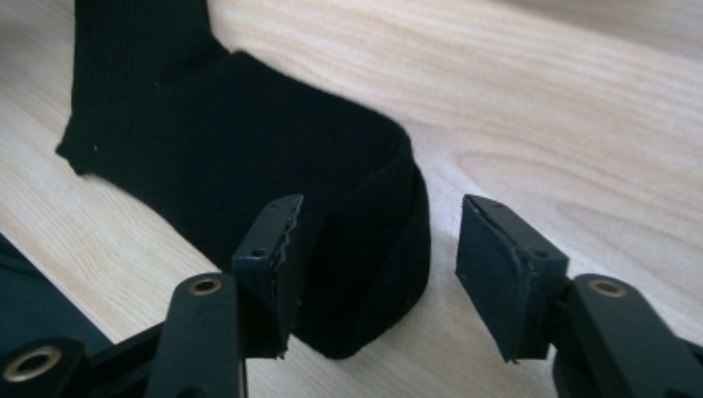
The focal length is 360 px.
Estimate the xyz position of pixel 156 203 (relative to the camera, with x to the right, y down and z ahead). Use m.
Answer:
(-0.086, 0.002, 0.159)

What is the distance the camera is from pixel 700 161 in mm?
119

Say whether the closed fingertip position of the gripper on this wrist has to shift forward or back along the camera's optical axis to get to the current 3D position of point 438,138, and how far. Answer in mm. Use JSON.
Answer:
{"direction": "forward", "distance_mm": 28}

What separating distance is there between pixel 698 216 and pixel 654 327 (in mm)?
88

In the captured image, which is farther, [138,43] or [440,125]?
[138,43]

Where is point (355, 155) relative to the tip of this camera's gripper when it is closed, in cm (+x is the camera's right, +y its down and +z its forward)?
(-0.7, -2.3, 2.4)

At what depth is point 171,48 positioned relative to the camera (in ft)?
0.590

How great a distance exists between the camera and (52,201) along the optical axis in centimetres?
17.3

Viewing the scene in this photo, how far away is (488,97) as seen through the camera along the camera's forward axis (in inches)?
5.57

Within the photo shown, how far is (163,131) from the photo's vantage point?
16.9cm

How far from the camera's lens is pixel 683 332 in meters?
0.107

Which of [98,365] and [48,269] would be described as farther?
[48,269]

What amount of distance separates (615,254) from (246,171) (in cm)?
13.8

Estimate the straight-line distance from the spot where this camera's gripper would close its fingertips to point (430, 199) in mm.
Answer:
23

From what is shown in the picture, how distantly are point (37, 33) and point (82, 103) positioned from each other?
7.4cm

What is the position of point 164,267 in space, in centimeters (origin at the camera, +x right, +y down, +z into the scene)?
(-7.8, 2.9, 15.0)

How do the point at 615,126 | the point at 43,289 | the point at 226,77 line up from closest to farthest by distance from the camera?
the point at 615,126, the point at 226,77, the point at 43,289

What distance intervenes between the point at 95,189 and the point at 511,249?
0.598ft

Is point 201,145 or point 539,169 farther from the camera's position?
point 201,145

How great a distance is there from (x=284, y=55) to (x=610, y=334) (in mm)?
161

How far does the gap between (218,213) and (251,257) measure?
0.085 metres

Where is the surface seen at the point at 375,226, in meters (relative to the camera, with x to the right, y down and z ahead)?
(0.008, 0.009, 0.114)

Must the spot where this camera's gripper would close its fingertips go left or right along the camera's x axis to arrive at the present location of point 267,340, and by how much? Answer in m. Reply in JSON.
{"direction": "left", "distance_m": 0.026}

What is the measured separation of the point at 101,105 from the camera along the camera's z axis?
0.594ft

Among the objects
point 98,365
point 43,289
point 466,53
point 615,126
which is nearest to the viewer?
point 98,365

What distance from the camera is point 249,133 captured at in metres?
0.159

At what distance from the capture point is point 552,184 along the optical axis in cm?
12.7
